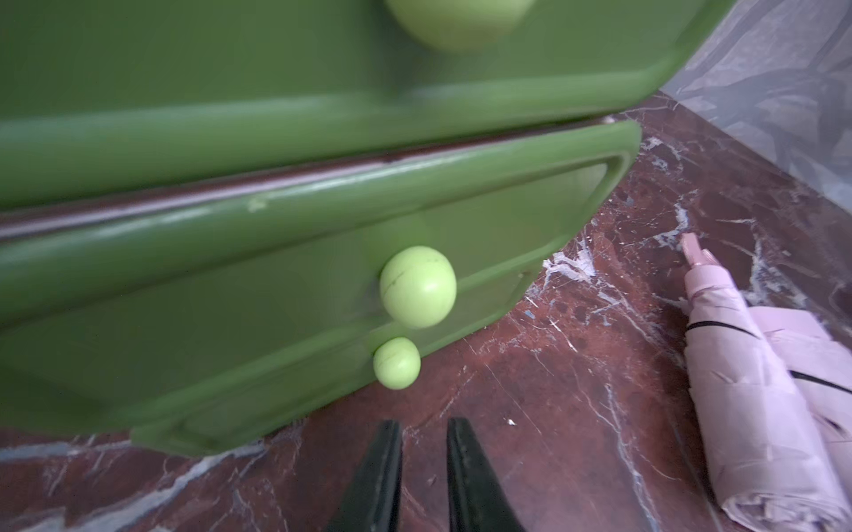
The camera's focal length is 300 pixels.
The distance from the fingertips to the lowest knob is 4.8 centimetres.
